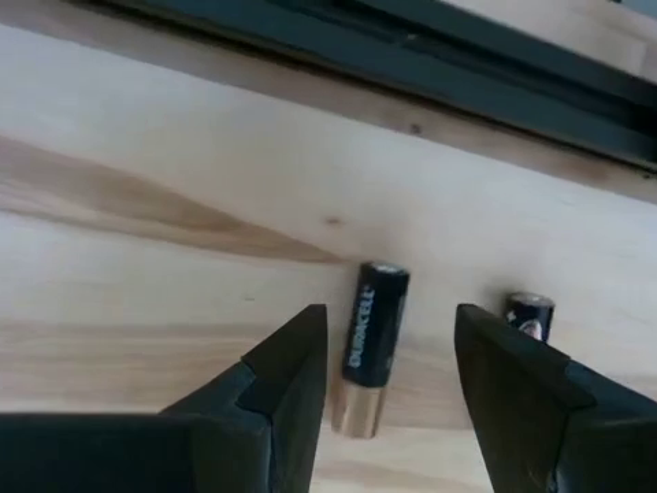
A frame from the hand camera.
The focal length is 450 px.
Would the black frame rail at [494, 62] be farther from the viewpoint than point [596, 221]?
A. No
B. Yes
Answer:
A
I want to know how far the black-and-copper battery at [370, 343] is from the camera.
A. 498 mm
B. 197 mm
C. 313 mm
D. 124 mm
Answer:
D
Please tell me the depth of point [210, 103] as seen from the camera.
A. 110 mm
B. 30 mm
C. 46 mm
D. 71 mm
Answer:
A
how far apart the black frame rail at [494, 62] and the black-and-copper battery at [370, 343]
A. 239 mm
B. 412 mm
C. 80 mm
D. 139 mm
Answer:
C
